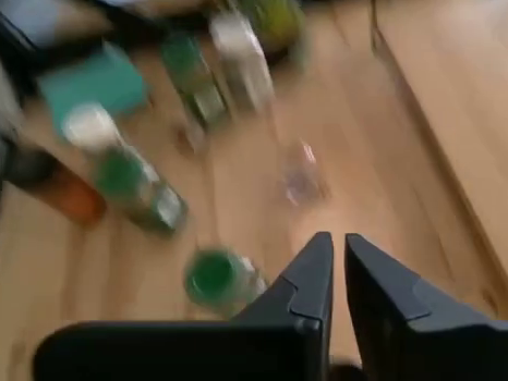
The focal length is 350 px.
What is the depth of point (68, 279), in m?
0.38
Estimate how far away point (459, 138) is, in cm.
35.9
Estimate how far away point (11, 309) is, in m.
0.37
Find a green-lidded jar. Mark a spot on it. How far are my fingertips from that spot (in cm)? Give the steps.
Where the fingertips would meet: pixel (339, 246), depth: about 10.9 cm
Green-lidded jar: pixel (225, 282), depth: about 25.0 cm
Forward = object depth - fingertip depth = 25.0 - 10.9 = 14.1 cm
Right of the fingertips: about -6.8 cm
Down from the fingertips: about 5.0 cm
Total distance = sqrt(forward^2 + right^2 + down^2) = sqrt(14.1^2 + (-6.8)^2 + 5.0^2) = 16.4 cm
